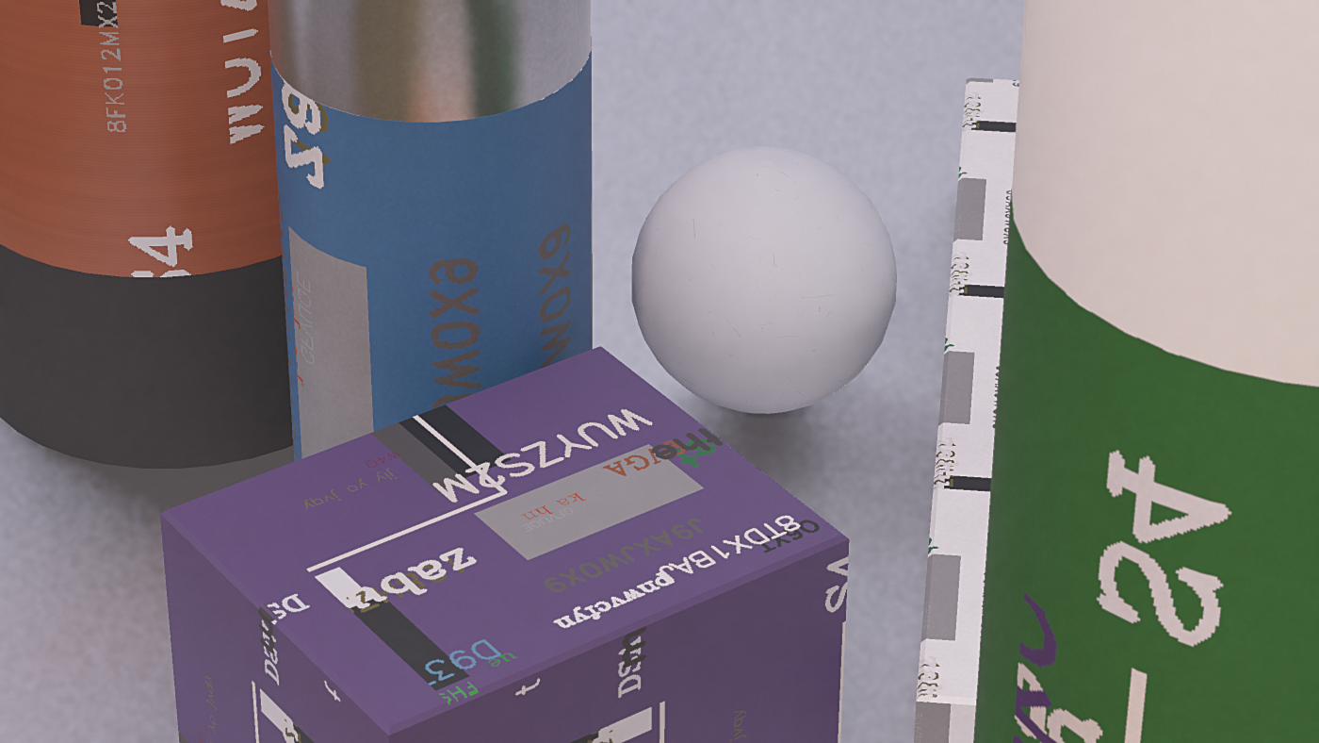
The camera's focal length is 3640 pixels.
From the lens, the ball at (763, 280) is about 25 inches away.
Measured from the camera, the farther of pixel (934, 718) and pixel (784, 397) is pixel (784, 397).
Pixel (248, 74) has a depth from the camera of 24 inches.
